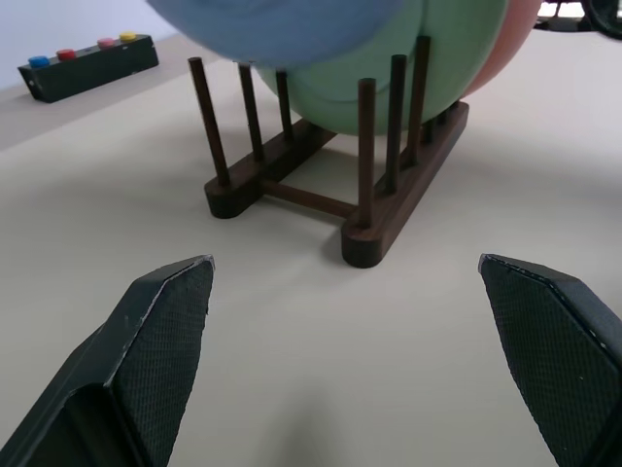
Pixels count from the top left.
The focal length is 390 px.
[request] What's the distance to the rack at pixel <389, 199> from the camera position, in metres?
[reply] 0.232 metres
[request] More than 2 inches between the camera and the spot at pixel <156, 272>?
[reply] yes
